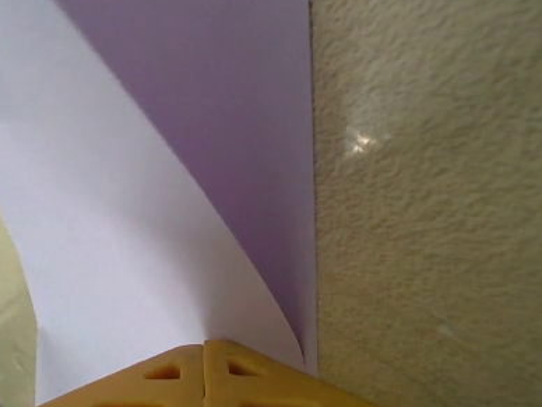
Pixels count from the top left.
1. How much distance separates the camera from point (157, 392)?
7.3 cm
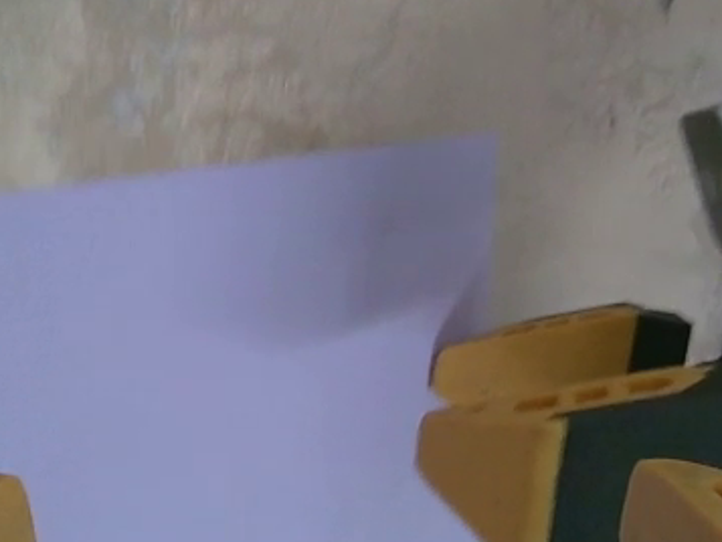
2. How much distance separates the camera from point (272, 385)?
19.7 cm
